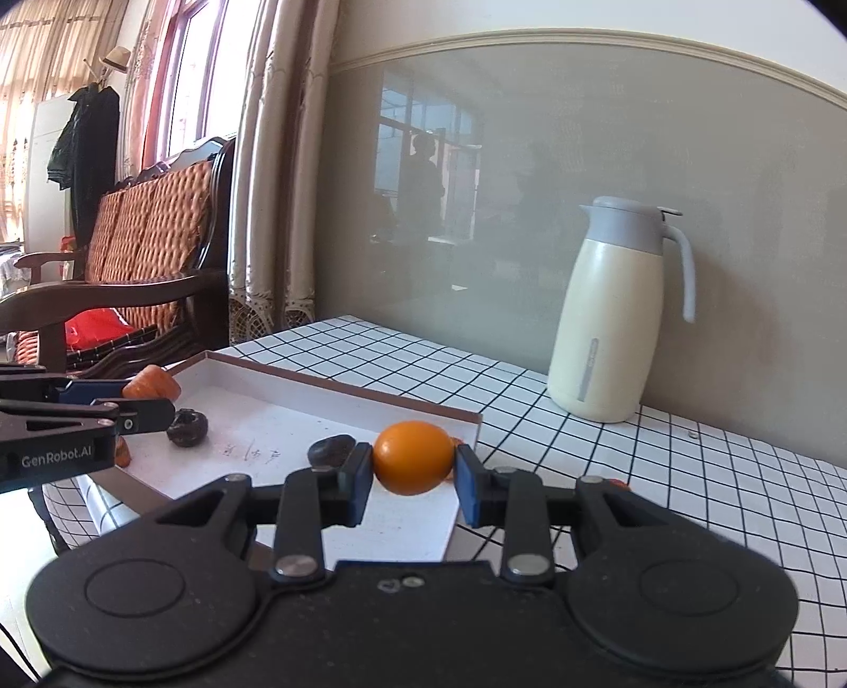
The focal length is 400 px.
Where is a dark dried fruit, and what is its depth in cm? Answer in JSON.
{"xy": [187, 424], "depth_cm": 32.8}
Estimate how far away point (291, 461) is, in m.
0.34
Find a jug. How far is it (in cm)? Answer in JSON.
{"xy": [614, 313], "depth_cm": 41.7}
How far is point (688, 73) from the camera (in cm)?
35.8
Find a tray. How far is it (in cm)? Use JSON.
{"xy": [344, 395], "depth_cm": 40.0}
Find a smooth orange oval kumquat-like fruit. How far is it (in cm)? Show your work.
Position in the image: (414, 456)
Edges: (415, 421), (415, 495)
Size in pixels = 495 - 421 = 74 px
Real size: about 2.7 cm
Distance from the camera = focal length * real size / size in pixels = 400 * 2.7 / 74 = 14.6 cm
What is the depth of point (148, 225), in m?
1.06
